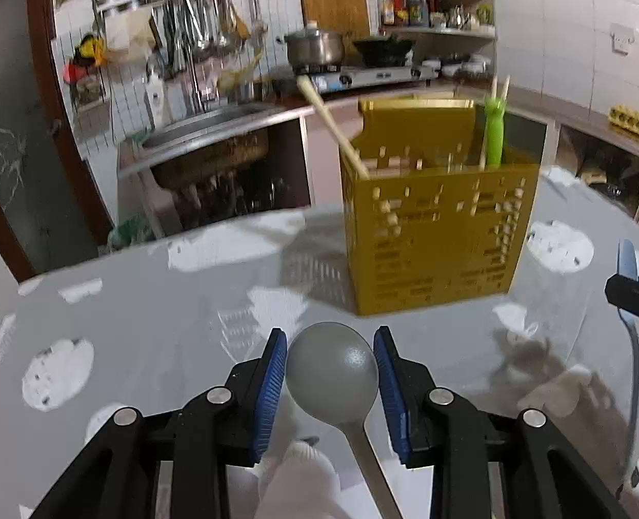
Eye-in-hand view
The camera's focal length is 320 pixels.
Who's closer to the camera, the spot at pixel (x=233, y=504) or the spot at pixel (x=461, y=187)?

the spot at pixel (x=233, y=504)

Along the viewing direction, how far away is the spot at pixel (x=315, y=498)?

15.5 cm

Does the spot at pixel (x=193, y=352) fall at a range of less than 11 cm from the camera?

nope

Which sits further from the lens, the spot at pixel (x=528, y=253) or the spot at pixel (x=335, y=99)?

the spot at pixel (x=335, y=99)

How far does the camera sit from the spot at pixel (x=228, y=326)?

27.2 cm

Could you work out the distance between the spot at pixel (x=315, y=498) and the spot at pixel (x=233, y=504)?

5.3 cm

Distance of the spot at pixel (x=461, y=187) relative to the spot at pixel (x=528, y=253)?

17.5 cm

